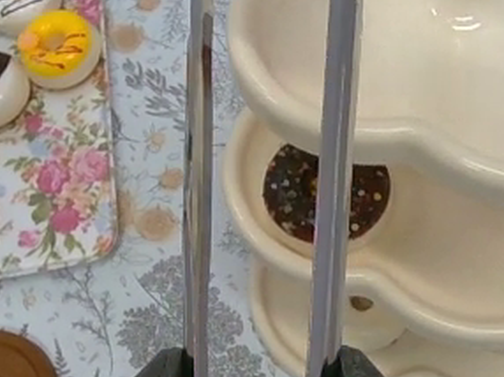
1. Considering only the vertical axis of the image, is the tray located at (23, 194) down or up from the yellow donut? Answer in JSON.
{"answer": "down"}
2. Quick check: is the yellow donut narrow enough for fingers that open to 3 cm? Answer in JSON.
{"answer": false}
